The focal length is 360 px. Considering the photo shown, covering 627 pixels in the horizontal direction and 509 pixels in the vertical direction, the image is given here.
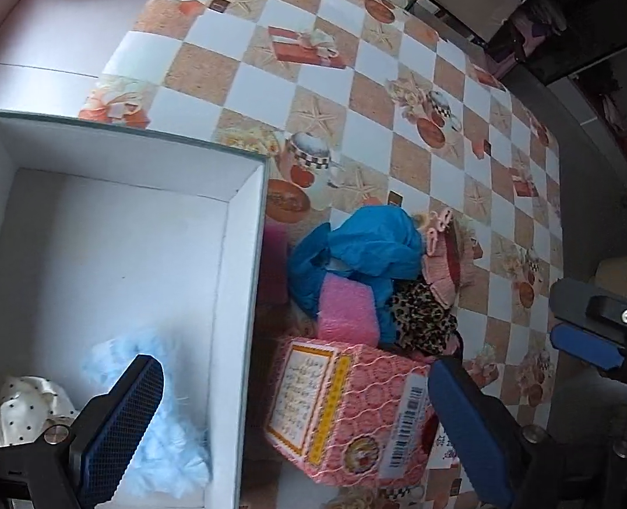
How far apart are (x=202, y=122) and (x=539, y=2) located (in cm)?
160.5

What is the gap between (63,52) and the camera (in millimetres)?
701

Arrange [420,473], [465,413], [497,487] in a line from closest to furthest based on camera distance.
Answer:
[497,487], [465,413], [420,473]

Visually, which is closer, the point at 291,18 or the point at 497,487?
the point at 497,487

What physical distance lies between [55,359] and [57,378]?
1.6cm

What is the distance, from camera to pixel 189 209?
0.936ft

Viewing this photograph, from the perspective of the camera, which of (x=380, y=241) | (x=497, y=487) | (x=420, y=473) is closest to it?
(x=497, y=487)

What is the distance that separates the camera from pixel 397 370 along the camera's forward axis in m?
0.180

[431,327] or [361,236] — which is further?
[431,327]

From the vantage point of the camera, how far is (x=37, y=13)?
2.152 ft

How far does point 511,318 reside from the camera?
0.470m

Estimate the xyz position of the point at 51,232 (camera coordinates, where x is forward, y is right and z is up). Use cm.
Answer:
(22.9, -20.7, 1.9)

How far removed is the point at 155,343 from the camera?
250mm

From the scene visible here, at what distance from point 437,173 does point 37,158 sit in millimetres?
436

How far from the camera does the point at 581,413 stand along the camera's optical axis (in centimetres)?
161.8

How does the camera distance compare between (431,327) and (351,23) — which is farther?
(351,23)

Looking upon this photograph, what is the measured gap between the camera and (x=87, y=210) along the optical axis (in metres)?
0.245

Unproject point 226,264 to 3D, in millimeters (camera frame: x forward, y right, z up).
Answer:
(274, -68, -7)

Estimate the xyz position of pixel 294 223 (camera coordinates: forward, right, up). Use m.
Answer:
(0.332, -0.018, 0.029)

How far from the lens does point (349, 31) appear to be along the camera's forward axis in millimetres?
404

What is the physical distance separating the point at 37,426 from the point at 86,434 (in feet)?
0.571

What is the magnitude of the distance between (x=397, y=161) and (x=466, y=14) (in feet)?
3.690

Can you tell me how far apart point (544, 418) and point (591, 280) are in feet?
5.839
